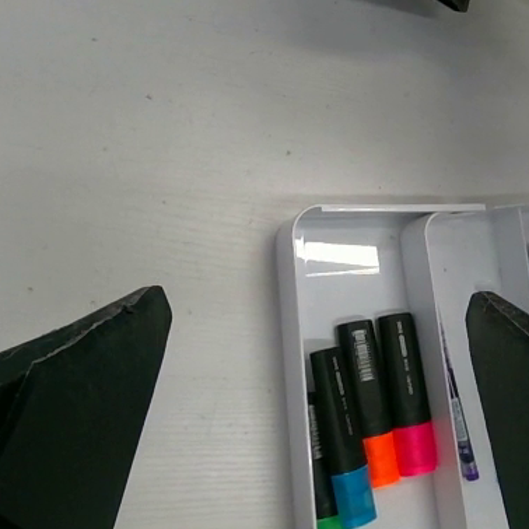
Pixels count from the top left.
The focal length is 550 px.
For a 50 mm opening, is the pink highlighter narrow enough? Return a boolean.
true
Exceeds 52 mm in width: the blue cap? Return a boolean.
false
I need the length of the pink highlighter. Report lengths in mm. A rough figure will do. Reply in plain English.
close to 103 mm
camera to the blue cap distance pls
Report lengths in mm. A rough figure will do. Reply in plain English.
It's 322 mm away.
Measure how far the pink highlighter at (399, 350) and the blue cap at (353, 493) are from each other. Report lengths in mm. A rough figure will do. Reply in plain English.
approx 91 mm
